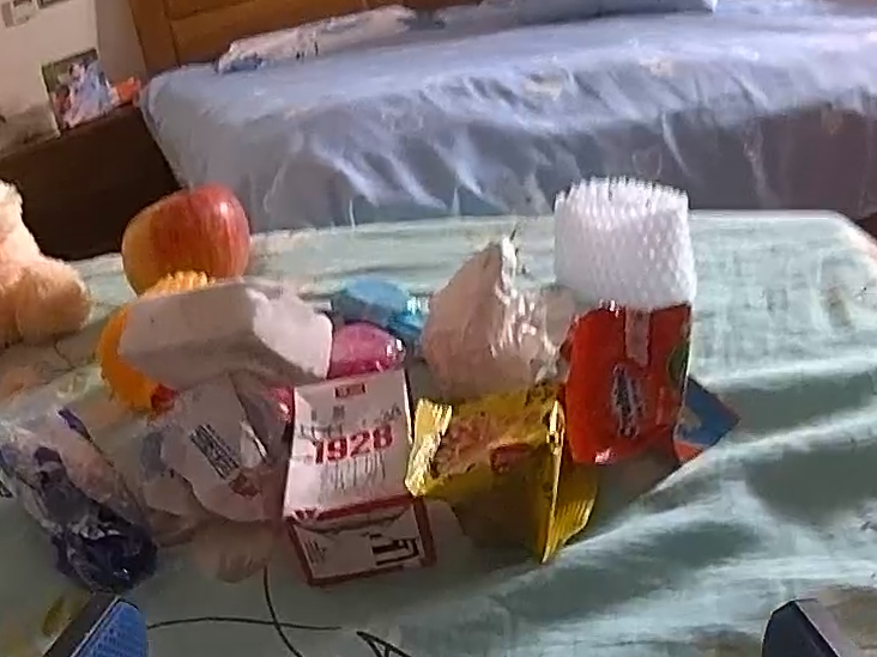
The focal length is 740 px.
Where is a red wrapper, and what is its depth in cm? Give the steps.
Position in the image: (628, 382)
Opposite edges: (626, 309), (626, 460)
Apparent size = 460 - 309 = 151 px
True size ≈ 5.4 cm
Depth = focal length × true size / apparent size = 740 × 5.4 / 151 = 26.5 cm
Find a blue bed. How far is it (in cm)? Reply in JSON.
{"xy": [616, 95], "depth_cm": 70.7}
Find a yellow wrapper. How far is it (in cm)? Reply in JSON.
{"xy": [496, 478], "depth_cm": 23.1}
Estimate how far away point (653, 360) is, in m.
0.259
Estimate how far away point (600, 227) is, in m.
0.357
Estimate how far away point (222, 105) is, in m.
1.138
